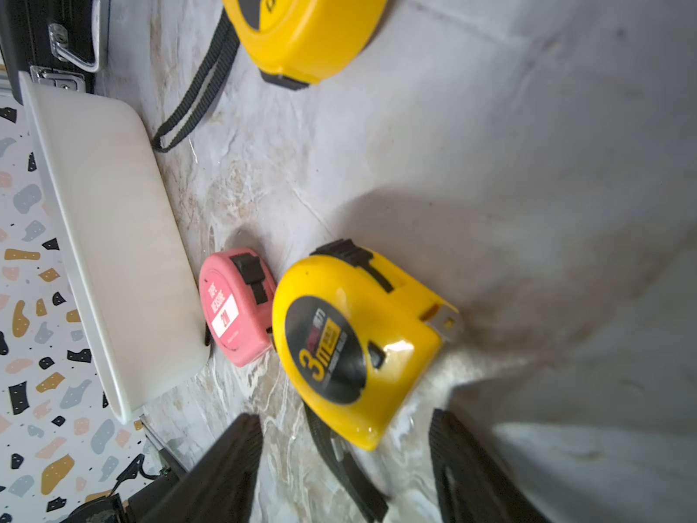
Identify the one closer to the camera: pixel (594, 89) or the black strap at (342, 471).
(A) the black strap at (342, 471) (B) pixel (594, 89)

(B)

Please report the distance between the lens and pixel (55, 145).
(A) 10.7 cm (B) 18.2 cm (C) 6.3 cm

(B)

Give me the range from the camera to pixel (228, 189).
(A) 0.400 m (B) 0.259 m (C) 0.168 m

(C)

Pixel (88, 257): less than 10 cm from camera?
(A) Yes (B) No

(B)

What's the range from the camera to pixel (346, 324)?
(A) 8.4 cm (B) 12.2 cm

(A)

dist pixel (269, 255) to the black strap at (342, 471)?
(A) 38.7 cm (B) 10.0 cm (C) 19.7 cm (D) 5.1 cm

(B)

